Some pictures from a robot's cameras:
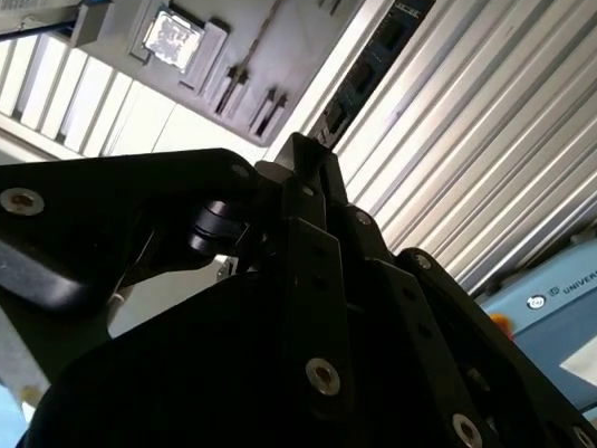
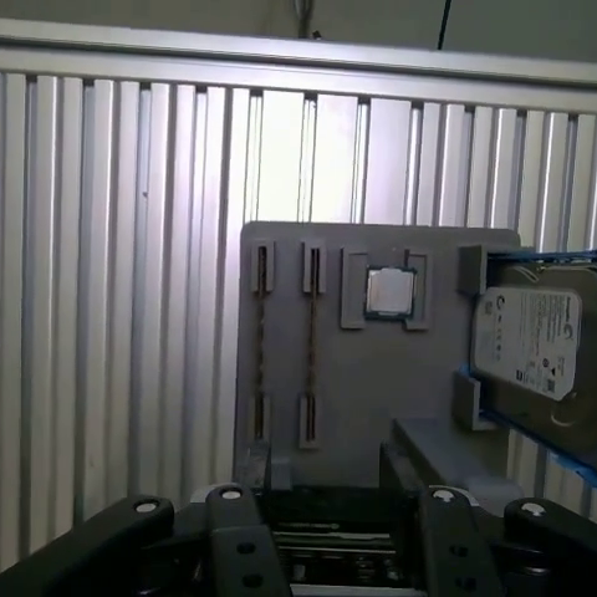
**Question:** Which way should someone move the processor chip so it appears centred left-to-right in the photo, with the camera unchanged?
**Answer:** left

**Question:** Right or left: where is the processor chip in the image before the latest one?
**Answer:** left

